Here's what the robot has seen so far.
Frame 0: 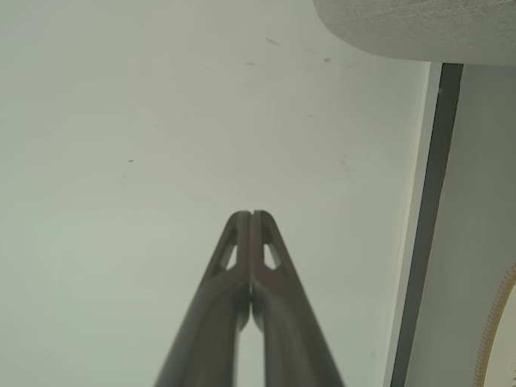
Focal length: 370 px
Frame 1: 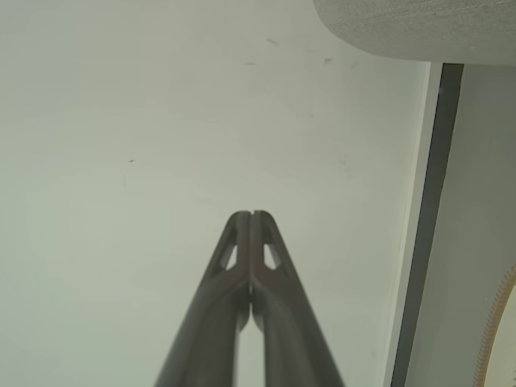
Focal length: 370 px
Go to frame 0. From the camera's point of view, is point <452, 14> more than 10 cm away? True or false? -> true
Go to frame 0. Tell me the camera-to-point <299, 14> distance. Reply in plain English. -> Maybe 58.9 cm.
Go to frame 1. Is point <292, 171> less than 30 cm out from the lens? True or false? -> false
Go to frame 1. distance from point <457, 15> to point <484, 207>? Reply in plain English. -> Just about 50.9 cm.
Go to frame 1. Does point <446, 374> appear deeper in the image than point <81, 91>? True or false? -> true
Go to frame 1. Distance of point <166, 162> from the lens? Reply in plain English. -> Depth: 65.4 cm.
